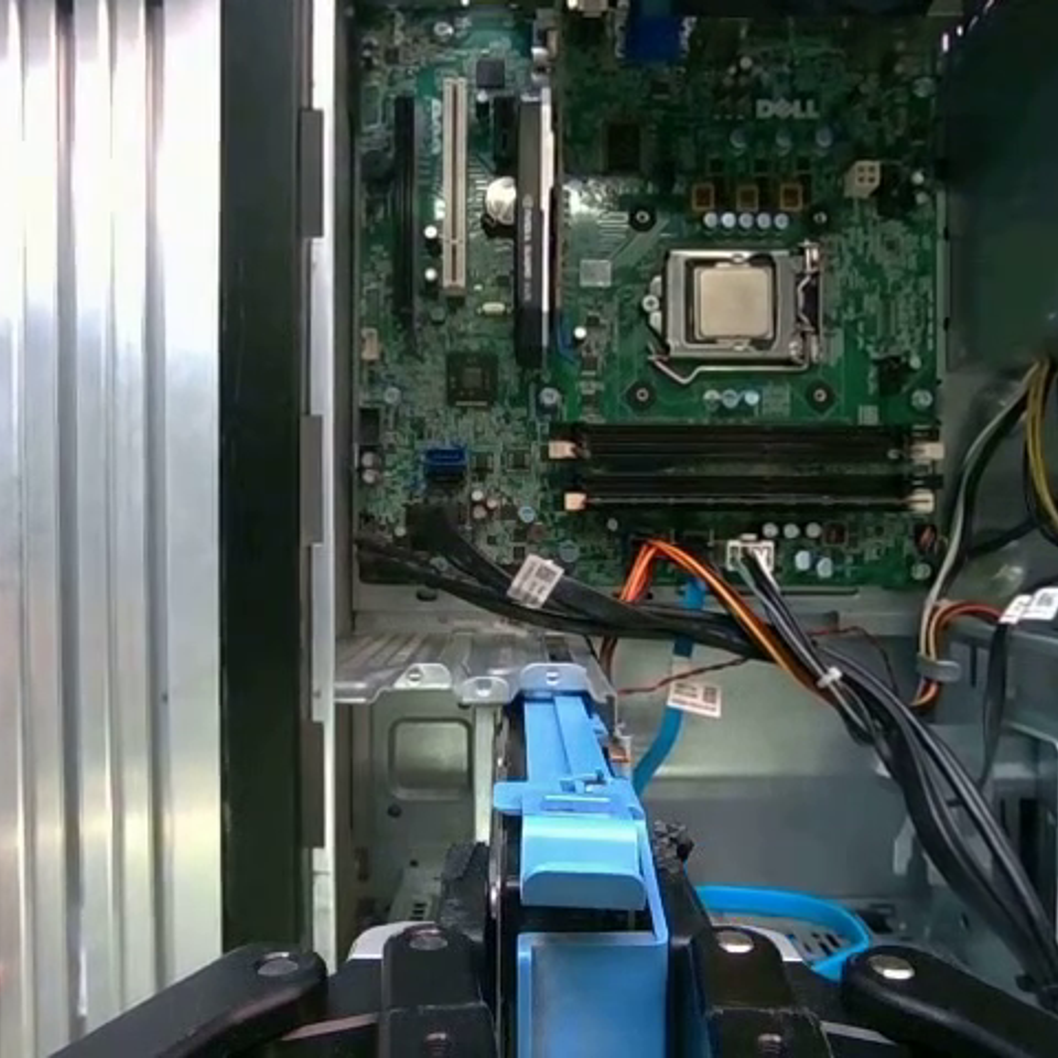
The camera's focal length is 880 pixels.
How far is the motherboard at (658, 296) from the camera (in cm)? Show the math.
True span: about 24.5 cm
Endpoints: (355, 296), (937, 296)
Span in the image = 937 - 355 = 582 px
Depth = focal length * true span / span in the image = 880 * 24.5 / 582 = 37.0 cm
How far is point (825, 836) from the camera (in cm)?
38.7
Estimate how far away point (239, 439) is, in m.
0.211
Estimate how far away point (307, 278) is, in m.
0.215
